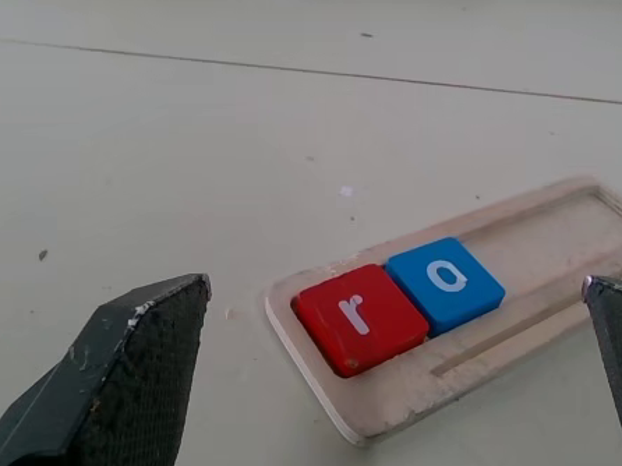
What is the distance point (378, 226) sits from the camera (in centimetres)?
18.4

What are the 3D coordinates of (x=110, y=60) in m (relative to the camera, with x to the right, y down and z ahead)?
(-0.088, -0.075, 0.245)

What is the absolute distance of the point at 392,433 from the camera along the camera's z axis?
0.440 feet

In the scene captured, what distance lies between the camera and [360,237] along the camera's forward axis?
0.587 ft

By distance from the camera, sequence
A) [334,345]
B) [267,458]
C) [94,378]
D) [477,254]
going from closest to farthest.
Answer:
[94,378] < [267,458] < [334,345] < [477,254]

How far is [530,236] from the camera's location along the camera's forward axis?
0.655 feet

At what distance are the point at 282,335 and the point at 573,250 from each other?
11.8 cm

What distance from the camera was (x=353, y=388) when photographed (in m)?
0.141

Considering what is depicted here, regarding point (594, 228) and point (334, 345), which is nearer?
point (334, 345)

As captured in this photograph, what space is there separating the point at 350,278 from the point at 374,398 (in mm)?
38

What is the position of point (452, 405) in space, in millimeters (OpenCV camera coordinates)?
(37, 46, 142)

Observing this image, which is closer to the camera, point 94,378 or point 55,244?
point 94,378

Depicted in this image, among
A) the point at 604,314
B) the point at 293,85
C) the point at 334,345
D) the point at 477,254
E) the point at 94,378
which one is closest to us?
the point at 94,378

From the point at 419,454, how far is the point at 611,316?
6.2 centimetres

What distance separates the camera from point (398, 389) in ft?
0.469

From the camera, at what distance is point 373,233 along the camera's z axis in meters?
0.181

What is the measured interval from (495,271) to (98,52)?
7.67 inches

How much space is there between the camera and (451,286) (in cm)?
16.6

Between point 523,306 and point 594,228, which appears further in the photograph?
point 594,228

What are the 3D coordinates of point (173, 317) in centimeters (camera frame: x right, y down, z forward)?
(-2.1, 1.3, 8.6)

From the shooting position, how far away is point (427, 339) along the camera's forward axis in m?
0.156
